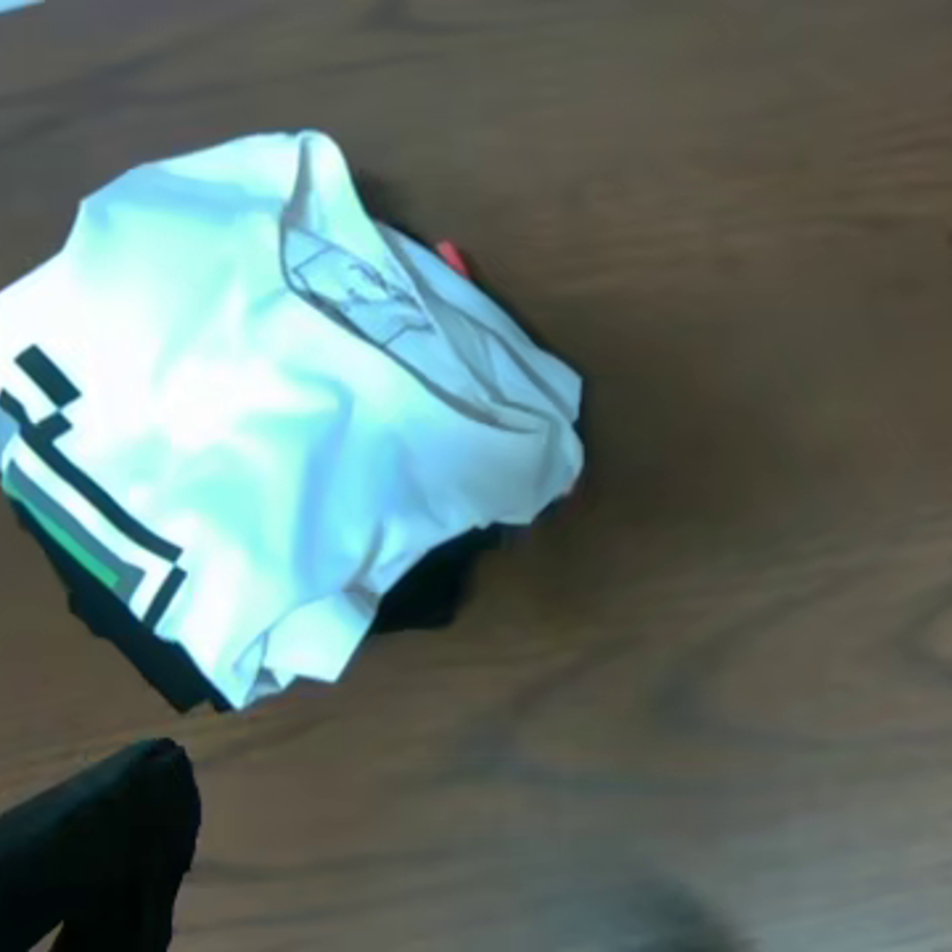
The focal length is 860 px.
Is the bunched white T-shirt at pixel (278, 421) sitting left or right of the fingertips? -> Left.
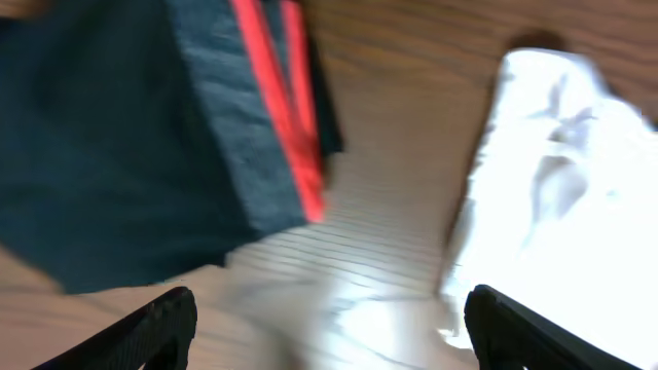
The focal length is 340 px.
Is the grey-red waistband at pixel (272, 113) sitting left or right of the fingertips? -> Left.
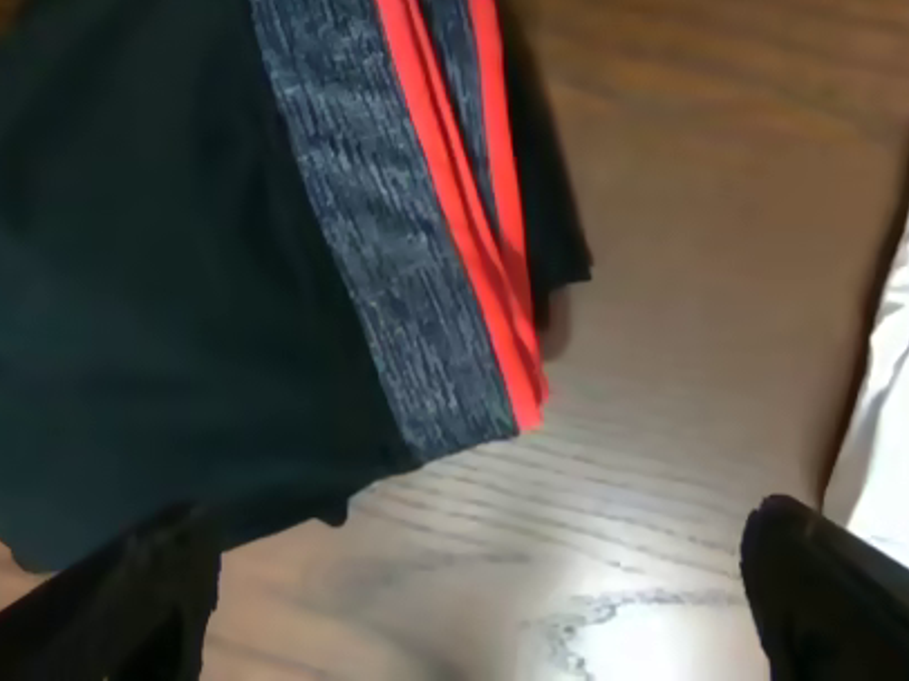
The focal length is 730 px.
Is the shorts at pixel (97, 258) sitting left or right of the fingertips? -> Left.
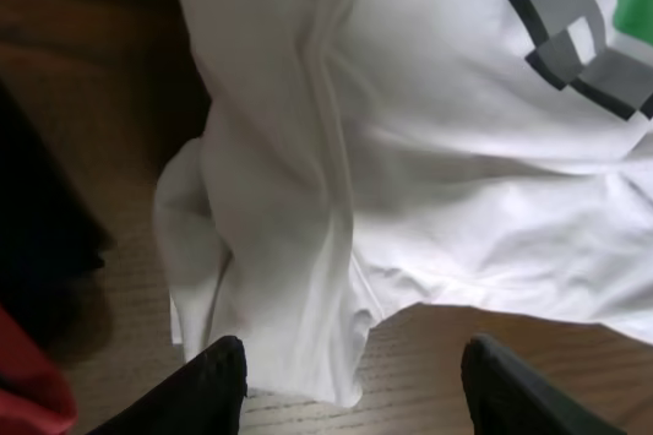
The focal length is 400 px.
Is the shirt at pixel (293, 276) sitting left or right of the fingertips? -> Left.
